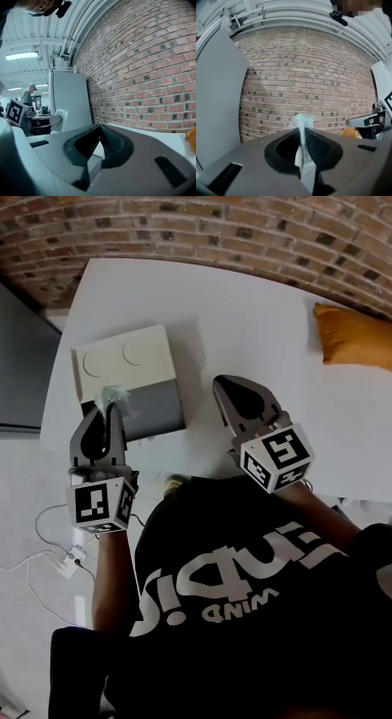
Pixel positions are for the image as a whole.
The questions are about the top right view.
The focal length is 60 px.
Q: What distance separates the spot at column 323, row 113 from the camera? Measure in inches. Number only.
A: 22.7
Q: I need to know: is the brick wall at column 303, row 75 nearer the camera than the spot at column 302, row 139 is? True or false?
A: False.
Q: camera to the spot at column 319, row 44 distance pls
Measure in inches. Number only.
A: 27.4
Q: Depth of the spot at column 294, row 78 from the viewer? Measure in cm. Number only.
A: 62.0
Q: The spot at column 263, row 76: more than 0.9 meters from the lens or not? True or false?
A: False.
